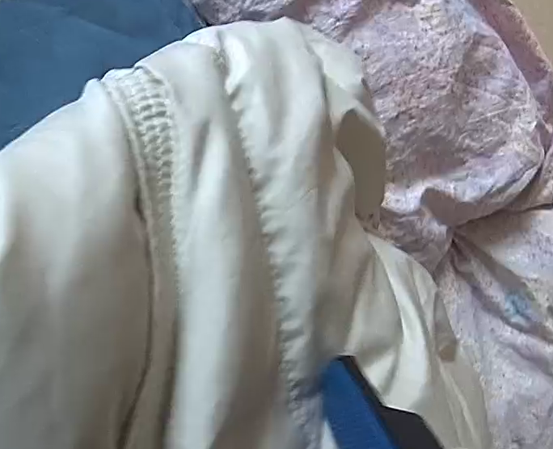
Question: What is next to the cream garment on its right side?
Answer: Crumpled pale pink patterned fabric is next to it.

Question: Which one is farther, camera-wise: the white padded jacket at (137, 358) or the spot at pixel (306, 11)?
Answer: The spot at pixel (306, 11)

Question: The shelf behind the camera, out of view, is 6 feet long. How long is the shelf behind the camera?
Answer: The shelf is 6 feet long.

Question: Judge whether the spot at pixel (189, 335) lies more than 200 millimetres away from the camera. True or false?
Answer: False

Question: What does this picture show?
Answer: It shows a close view of a cream garment beside crumpled pale pink patterned fabric, with a blue and black gripper tip at the bottom.

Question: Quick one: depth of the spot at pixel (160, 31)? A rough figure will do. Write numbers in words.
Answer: Three hundred eight millimetres

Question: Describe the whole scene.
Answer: A shiny cream garment with stitched seams and a gathered band lies in soft folds across the view. Crumpled pale pink patterned fabric is on the right, and a plain dark blue surface shows at the upper left. A blue and black gripper tip reaches in from the bottom edge.

